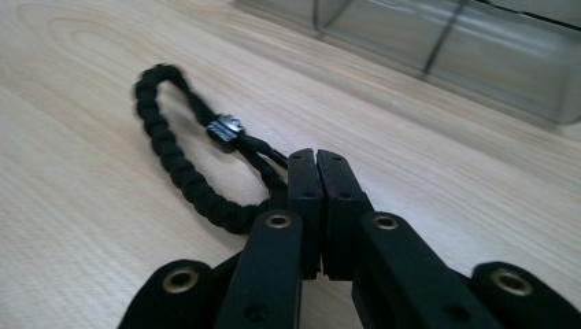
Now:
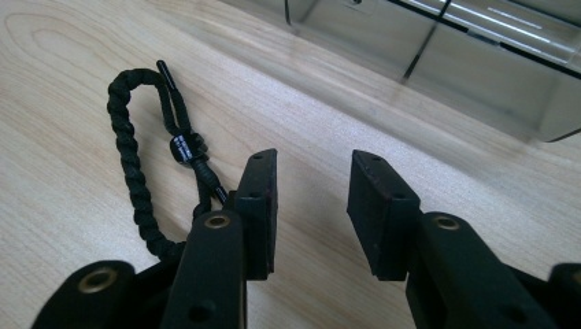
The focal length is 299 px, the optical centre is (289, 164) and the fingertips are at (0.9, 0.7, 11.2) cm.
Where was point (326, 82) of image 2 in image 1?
[349, 77]
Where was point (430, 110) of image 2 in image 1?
[452, 102]
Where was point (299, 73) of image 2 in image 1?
[323, 69]
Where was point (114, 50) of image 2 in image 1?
[147, 47]
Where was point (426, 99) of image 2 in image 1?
[446, 93]
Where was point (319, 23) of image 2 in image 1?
[344, 27]
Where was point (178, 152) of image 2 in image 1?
[216, 135]
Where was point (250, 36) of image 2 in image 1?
[276, 40]
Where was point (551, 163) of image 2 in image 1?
[576, 149]
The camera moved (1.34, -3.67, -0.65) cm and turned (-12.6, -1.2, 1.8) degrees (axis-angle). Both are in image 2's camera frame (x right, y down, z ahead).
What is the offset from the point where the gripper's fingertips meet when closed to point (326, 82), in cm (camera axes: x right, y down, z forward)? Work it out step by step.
In image 1: (349, 77)
Lens distortion: small
Corrected for the turn = (349, 77) rotated by (12.6, 1.2, -1.8) degrees = (358, -3)
Parallax in y = -3 − 82 = -85 px
Pixels from centre = -3 − 164 = -167 px
Depth = (focal length × move down − pixels from centre × move ahead) ÷ parallax = (299 × (-3.67) − (-167) × (-0.65)) ÷ (-85) = (-1097.33 − 108.55) ÷ (-85) = -1205.88 ÷ (-85) = 14.2 cm
Right of the camera = (x − centre x) × depth ÷ focal length = (326 − 289) × 14.2 ÷ 299 = 1.8 cm
Down from the camera = (y − centre y) × depth ÷ focal length = (82 − 164) × 14.2 ÷ 299 = -3.9 cm
From the fingertips = (right, down, depth) − fingertips = (1.8, -3.9, 14.2) − (0.9, 0.7, 11.2) = (0.9, -4.6, 3.0) cm
If I closed now, would that point be between the fingertips? no
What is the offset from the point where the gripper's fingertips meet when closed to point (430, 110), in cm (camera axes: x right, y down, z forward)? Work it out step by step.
In image 1: (452, 102)
Lens distortion: small
Corrected for the turn = (452, 102) rotated by (12.6, 1.2, -1.8) degrees = (470, 22)
Parallax in y = 22 − 110 = -88 px
Pixels from centre = 22 − 164 = -142 px
Depth = (focal length × move down − pixels from centre × move ahead) ÷ parallax = (299 × (-3.67) − (-142) × (-0.65)) ÷ (-88) = (-1097.33 − 92.3) ÷ (-88) = -1189.63 ÷ (-88) = 13.5 cm
Right of the camera = (x − centre x) × depth ÷ focal length = (430 − 289) × 13.5 ÷ 299 = 6.4 cm
Down from the camera = (y − centre y) × depth ÷ focal length = (110 − 164) × 13.5 ÷ 299 = -2.4 cm
From the fingertips = (right, down, depth) − fingertips = (6.4, -2.4, 13.5) − (0.9, 0.7, 11.2) = (5.5, -3.1, 2.3) cm
If I closed now, would that point be between the fingertips? no
